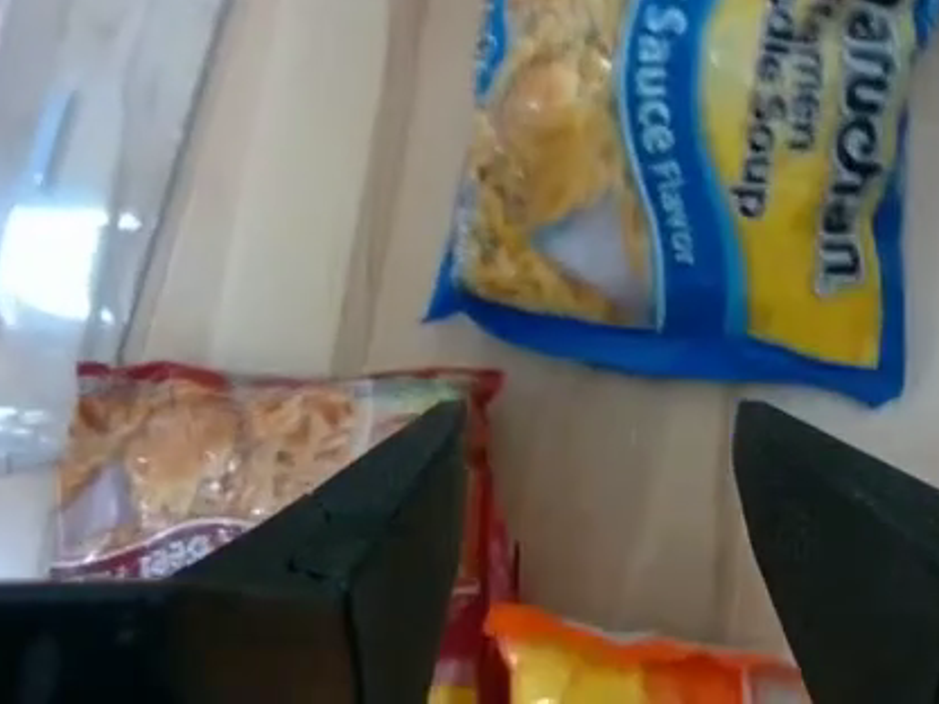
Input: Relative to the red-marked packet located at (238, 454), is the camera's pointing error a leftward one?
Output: no
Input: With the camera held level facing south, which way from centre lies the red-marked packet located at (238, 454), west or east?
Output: east
